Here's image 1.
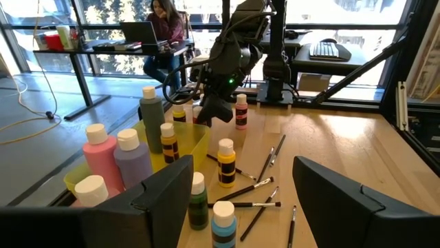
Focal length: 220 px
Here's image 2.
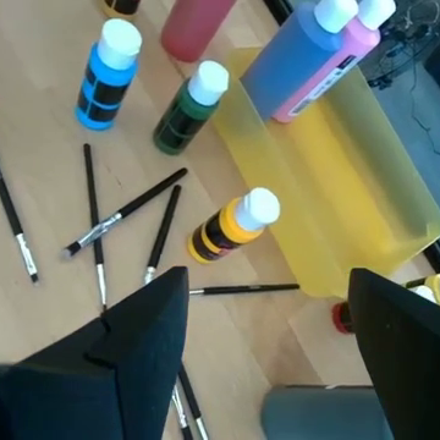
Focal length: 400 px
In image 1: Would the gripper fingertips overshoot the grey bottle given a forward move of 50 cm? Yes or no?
Yes.
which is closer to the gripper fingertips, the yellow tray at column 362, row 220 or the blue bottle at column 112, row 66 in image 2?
The blue bottle.
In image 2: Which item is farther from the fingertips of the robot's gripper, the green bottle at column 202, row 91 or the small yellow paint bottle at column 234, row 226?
The green bottle.
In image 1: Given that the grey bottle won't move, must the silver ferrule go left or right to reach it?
Left.
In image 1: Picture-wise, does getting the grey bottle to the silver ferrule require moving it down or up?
Down.
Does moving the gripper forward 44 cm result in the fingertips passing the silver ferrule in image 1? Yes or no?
Yes.
